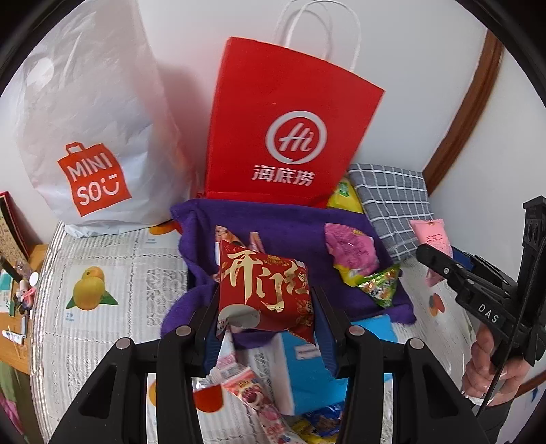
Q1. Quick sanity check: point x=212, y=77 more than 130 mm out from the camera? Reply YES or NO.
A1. YES

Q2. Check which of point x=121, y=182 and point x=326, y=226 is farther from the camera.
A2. point x=326, y=226

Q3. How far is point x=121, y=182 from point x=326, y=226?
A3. 289 mm

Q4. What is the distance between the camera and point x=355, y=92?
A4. 215 mm

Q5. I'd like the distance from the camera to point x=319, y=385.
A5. 157 mm

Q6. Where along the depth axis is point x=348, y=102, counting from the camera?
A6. 226 mm

